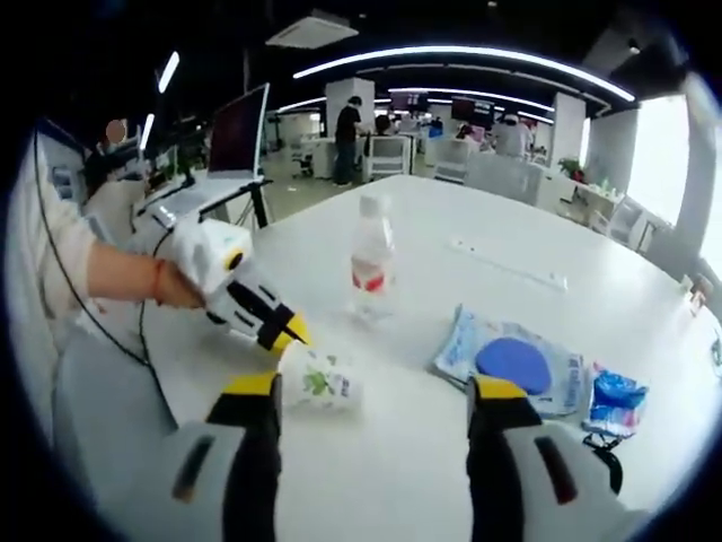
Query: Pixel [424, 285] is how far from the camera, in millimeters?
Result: About 398 millimeters
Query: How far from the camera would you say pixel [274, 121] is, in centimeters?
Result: About 437.0 centimeters
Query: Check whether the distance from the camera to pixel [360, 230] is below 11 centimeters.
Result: No
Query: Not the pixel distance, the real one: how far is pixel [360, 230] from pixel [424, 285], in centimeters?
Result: About 18.4 centimeters
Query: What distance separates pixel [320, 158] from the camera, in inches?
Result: About 151.5 inches
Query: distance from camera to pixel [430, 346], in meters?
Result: About 0.295 meters
